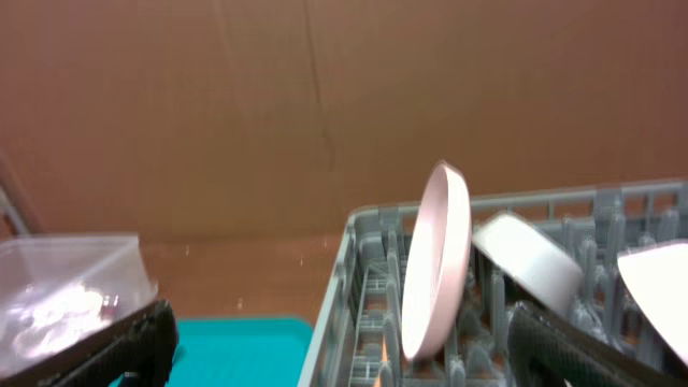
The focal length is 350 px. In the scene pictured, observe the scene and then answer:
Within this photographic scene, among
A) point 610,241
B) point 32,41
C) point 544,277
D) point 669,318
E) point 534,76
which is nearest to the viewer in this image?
point 669,318

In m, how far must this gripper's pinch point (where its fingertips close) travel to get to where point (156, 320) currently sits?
0.046

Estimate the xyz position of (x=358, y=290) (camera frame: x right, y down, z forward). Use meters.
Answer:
(0.023, 0.130, 0.458)

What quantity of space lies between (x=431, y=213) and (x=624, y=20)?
0.408m

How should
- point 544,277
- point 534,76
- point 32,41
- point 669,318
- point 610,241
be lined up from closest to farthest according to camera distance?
point 669,318
point 544,277
point 610,241
point 534,76
point 32,41

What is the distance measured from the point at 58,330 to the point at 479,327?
21.49 inches

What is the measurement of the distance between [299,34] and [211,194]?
35.4 centimetres

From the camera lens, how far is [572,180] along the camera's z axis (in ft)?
1.888

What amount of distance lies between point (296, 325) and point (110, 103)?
1.861 feet

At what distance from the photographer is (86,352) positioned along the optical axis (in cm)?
6.5

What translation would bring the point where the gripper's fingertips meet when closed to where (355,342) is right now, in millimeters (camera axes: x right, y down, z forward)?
(16, 132, 290)

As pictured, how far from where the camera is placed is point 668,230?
0.417m

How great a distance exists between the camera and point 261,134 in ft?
2.103

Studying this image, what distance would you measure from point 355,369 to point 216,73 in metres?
0.522

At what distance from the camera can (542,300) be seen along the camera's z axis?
314 millimetres

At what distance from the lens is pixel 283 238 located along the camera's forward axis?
27.87 inches

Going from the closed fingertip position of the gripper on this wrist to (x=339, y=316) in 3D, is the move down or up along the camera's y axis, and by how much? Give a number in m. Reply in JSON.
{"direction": "down", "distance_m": 0.090}

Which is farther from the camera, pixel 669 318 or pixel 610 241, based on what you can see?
pixel 610 241

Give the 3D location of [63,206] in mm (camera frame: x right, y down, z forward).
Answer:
(-632, 34, 788)

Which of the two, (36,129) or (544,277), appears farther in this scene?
(36,129)

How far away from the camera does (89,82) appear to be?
66.1cm

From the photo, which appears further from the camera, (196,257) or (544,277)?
(196,257)

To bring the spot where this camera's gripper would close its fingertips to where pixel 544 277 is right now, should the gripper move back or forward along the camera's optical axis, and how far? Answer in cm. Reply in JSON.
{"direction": "forward", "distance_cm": 22.2}

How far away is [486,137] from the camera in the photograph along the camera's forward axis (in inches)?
22.65

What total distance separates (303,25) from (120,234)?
0.617m

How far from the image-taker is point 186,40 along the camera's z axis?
599mm

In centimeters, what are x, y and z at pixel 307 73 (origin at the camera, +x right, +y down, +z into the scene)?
(-5.5, -19.9, 58.7)
